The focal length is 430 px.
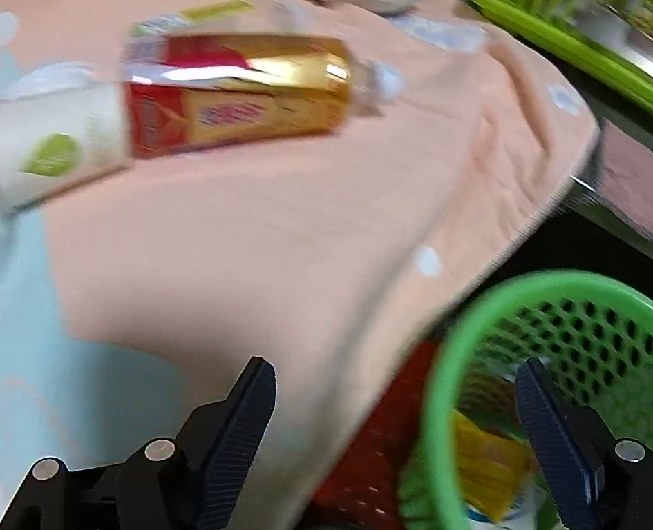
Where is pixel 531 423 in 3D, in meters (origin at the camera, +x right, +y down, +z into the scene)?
(0.051, 0.041, 0.094)

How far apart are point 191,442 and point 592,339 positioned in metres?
0.354

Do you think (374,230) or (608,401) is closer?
(374,230)

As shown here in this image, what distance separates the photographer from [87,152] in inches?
8.08

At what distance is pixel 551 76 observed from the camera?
0.365 m

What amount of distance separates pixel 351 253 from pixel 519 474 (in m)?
0.266

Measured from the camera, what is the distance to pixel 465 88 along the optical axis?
0.318 m

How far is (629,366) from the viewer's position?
30.5 cm

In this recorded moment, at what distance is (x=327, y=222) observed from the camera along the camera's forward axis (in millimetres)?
237

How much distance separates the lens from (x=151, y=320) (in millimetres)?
189

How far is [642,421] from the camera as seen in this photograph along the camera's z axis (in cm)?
29.7

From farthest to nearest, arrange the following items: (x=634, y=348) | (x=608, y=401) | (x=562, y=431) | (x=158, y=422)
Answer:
(x=608, y=401)
(x=634, y=348)
(x=158, y=422)
(x=562, y=431)

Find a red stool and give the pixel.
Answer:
(372, 473)

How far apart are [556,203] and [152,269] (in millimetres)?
322

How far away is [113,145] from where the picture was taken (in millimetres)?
215

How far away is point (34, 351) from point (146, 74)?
156 mm

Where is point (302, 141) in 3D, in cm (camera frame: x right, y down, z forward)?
(-1.8, -8.2, 27.7)
